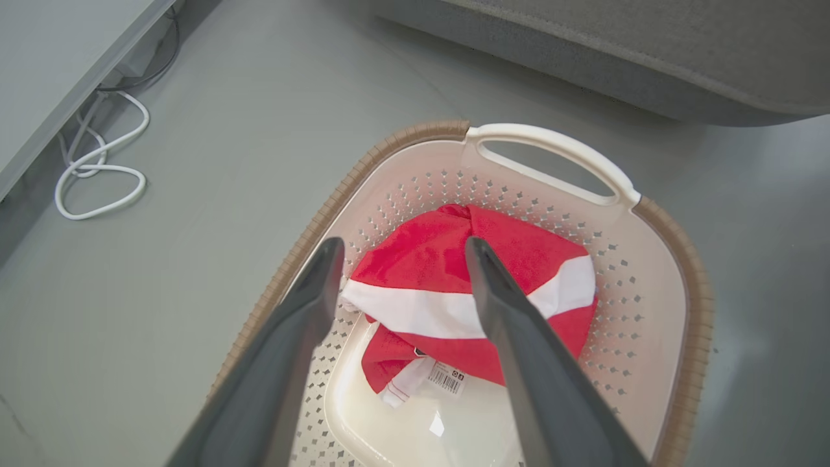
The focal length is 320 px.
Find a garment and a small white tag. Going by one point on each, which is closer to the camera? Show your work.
Garment: pixel (407, 287), depth ≈ 26.2 cm
Small white tag: pixel (448, 378), depth ≈ 30.2 cm
Compare the depths: 26.2 < 30.2
Closer: garment
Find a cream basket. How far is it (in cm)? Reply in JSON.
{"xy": [430, 167], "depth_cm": 25.5}
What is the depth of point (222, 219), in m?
0.402
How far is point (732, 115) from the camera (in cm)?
26.5
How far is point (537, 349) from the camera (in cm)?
6.4
